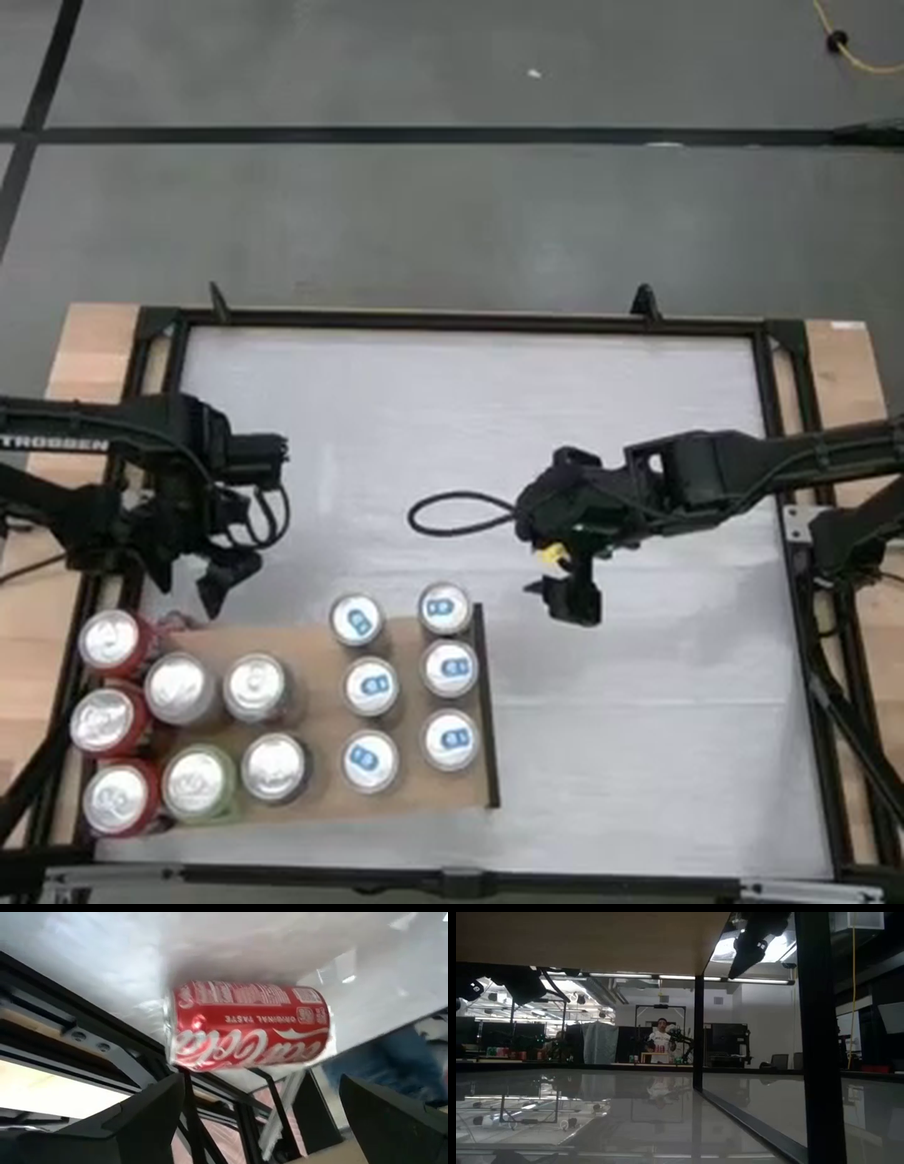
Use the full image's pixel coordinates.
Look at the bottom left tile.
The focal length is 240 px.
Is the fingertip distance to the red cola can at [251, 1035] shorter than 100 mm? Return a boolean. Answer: true
